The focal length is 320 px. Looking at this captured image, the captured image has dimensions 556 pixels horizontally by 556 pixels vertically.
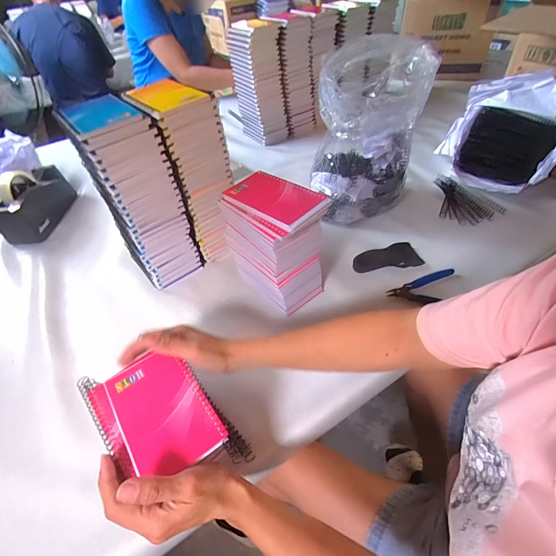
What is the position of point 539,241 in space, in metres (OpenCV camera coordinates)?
(0.459, -0.065, 0.560)

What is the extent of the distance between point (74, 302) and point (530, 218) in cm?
85.2

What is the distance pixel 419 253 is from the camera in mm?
578

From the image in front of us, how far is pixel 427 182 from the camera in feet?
2.337

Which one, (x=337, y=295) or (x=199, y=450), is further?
(x=337, y=295)

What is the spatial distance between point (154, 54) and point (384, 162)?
981 mm

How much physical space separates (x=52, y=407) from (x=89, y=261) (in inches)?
11.75

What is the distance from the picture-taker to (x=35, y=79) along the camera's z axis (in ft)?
4.659

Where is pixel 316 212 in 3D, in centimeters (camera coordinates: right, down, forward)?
(4.8, -8.2, 39.9)

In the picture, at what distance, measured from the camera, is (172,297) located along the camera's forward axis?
1.805 feet

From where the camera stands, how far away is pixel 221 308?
1.735ft

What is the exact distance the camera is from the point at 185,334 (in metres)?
0.363

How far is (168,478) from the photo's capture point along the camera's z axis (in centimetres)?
26.3

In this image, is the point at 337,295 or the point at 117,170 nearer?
the point at 117,170

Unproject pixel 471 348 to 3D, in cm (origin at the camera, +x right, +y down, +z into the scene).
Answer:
(17.0, 6.2, 28.1)

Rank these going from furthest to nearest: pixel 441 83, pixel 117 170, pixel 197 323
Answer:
1. pixel 441 83
2. pixel 197 323
3. pixel 117 170

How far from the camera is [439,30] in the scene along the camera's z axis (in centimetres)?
108.4

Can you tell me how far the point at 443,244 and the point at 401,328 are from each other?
318 mm

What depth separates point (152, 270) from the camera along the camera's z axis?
0.540 meters

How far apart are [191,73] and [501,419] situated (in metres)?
1.252

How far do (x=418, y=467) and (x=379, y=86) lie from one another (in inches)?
34.48

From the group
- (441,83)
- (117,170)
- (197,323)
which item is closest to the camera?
(117,170)

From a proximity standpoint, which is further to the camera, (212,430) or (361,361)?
(361,361)
